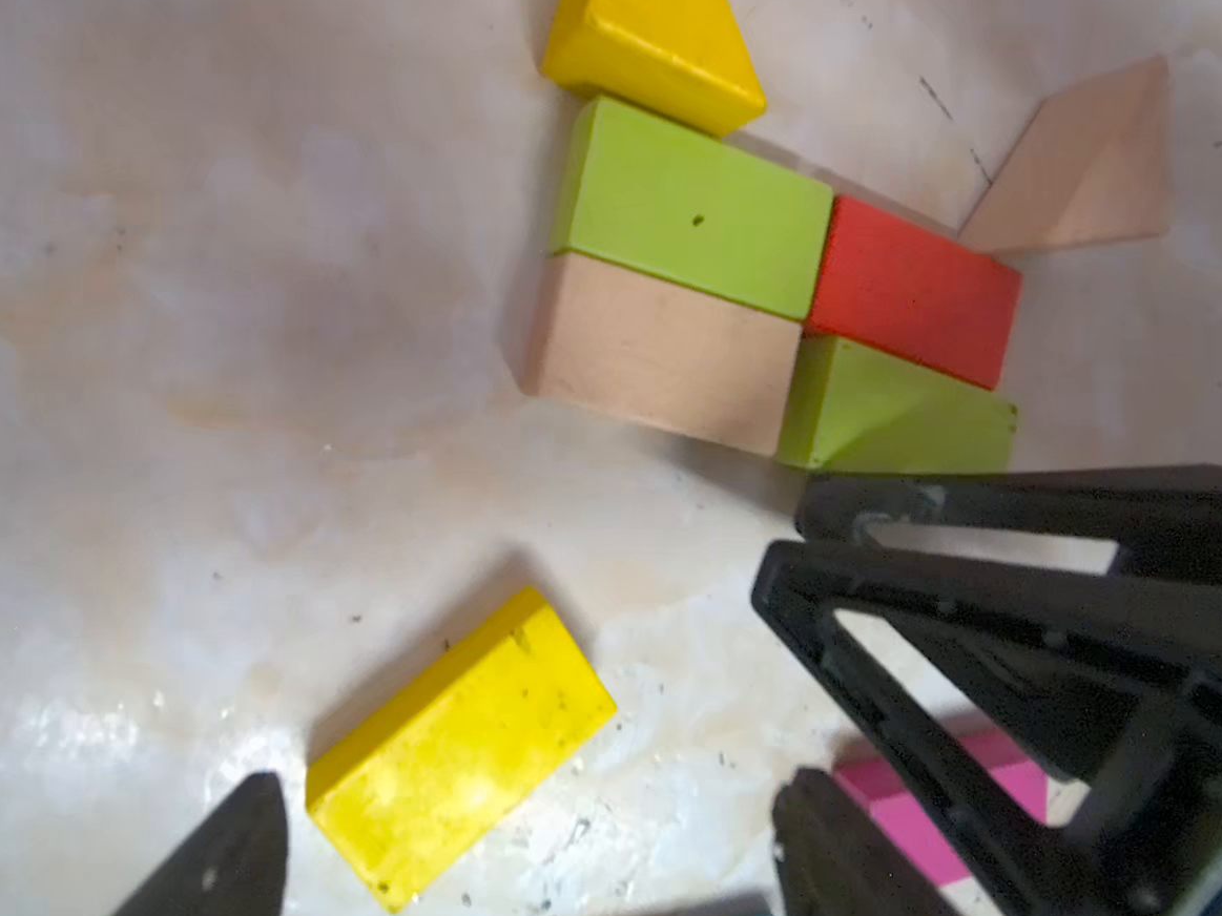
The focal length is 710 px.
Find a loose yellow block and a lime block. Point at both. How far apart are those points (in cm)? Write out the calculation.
Loose yellow block: pixel (462, 748), depth ≈ 14.5 cm
Lime block: pixel (697, 224), depth ≈ 15.3 cm
Offset in the image plane ≈ 11.4 cm
Depth offset = 15.3 - 14.5 = 0.8 cm
Straight-line distance = √(offset in the image plane² + depth offset²) = √(11.4² + 0.8²) = 11.4 cm
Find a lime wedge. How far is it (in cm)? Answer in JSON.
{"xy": [886, 414], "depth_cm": 17.1}
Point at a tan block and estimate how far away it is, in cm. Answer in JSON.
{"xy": [659, 361], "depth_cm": 15.3}
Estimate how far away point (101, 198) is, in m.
0.133
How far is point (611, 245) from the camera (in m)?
0.147
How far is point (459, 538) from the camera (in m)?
0.158
